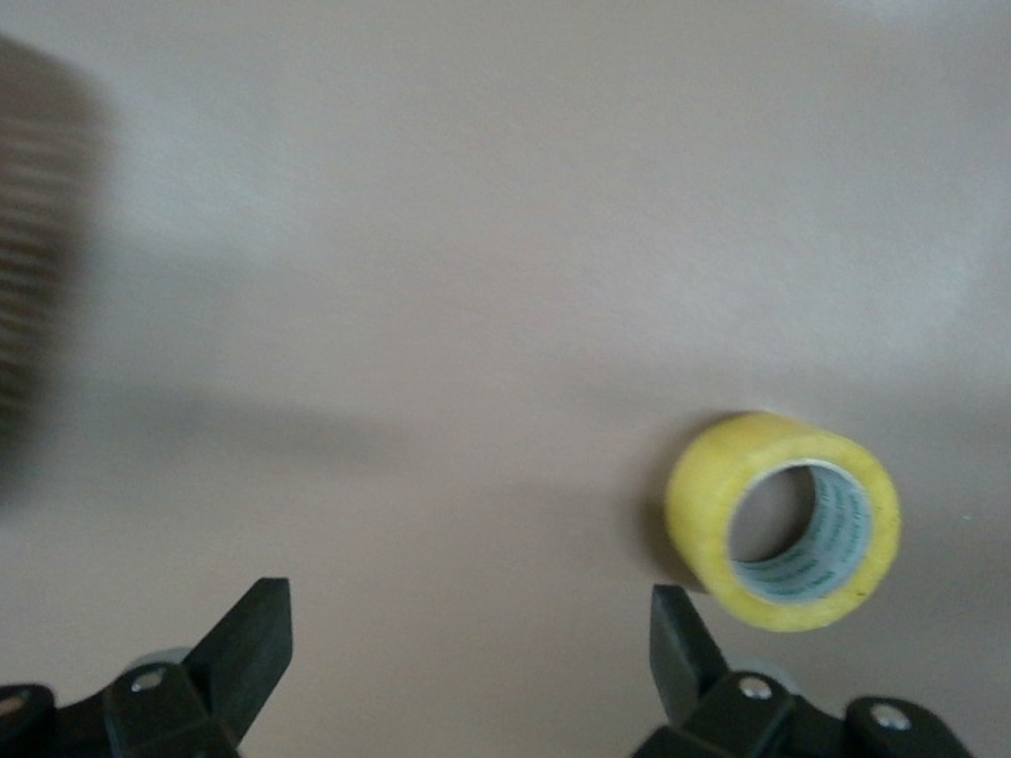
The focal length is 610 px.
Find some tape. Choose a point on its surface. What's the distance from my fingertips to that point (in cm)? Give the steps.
Where the fingertips would meet: at (472, 617), depth ≈ 16.4 cm
Tape: at (798, 591), depth ≈ 33.7 cm
Ahead = object depth − fingertip depth = 33.7 − 16.4 = 17.3 cm
Right of the fingertips ≈ 17.0 cm
Down from the fingertips ≈ 5.2 cm
Total distance = √(ahead² + right² + down²) = √(17.3² + 17.0² + 5.2²) = 24.8 cm
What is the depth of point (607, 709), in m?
0.371
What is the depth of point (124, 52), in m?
0.297
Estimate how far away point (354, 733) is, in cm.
36.1
